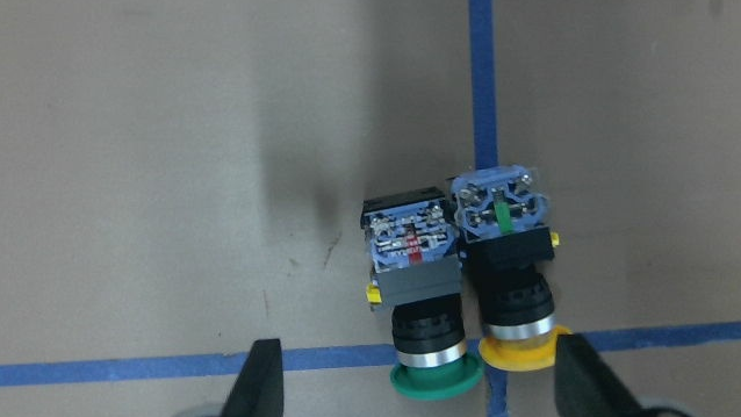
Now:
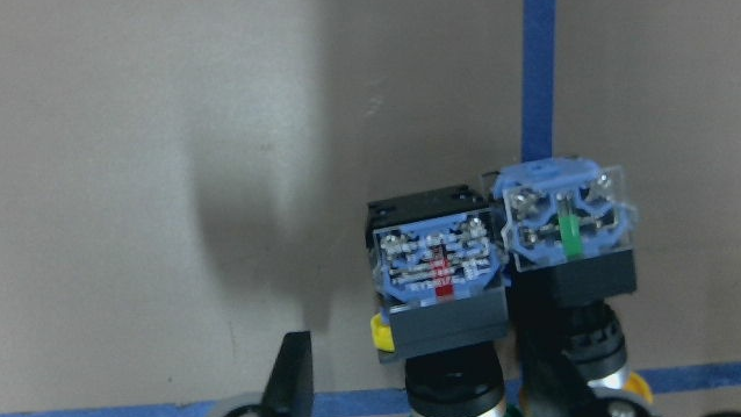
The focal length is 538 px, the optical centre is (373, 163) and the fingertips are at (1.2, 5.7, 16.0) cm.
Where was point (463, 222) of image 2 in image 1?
[427, 208]
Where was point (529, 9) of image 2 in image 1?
[475, 61]
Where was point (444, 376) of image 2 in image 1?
[419, 321]
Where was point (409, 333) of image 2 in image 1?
[390, 287]
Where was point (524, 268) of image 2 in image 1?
[471, 241]
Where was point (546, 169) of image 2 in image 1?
[490, 172]
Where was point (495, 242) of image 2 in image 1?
[449, 222]
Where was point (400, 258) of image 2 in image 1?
[383, 234]
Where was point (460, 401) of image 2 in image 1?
[431, 338]
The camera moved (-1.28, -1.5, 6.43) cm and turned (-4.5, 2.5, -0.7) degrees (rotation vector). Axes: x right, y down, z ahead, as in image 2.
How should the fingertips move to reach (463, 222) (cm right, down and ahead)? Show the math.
Same point in image 1: (427, 208)
Lens distortion: small
With the camera's turn undone = (427, 208) rotated by (4.5, -2.5, 0.7) degrees = (403, 166)
Disparity in x = 403 - 463 = -60 px
Pixels from centre = 403 - 373 = 30 px
Depth = (focal length * move right - pixels from centre * move ahead) / disparity = (538 * (-1.28) - 30 * 6.43) / (-60) = (-688.64 - 192.9) / (-60) = -881.54 / (-60) = 14.7 cm
Right of the camera = (x - centre x) * depth / focal length = (463 - 373) * 14.7 / 538 = 2.5 cm
Down from the camera = (y - centre y) * depth / focal length = (222 - 163) * 14.7 / 538 = 1.6 cm
From the fingertips = (right, down, depth) - fingertips = (2.5, 1.6, 14.7) - (1.2, 5.7, 16.0) = (1.3, -4.1, -1.3) cm
Would the fingertips close on that exact spot? no
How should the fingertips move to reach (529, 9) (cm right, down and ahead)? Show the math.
Same point in image 1: (475, 61)
Lens distortion: small
With the camera's turn undone = (475, 61) rotated by (4.5, -2.5, 0.7) degrees = (454, 19)
Disparity in x = 454 - 529 = -75 px
Pixels from centre = 454 - 373 = 81 px
Depth = (focal length * move right - pixels from centre * move ahead) / disparity = (538 * (-1.28) - 81 * 6.43) / (-75) = (-688.64 - 520.83) / (-75) = -1209.47 / (-75) = 16.1 cm
Right of the camera = (x - centre x) * depth / focal length = (529 - 373) * 16.1 / 538 = 4.7 cm
Down from the camera = (y - centre y) * depth / focal length = (9 - 163) * 16.1 / 538 = -4.6 cm
From the fingertips = (right, down, depth) - fingertips = (4.7, -4.6, 16.1) - (1.2, 5.7, 16.0) = (3.5, -10.3, 0.1) cm
Would the fingertips close on that exact spot? no
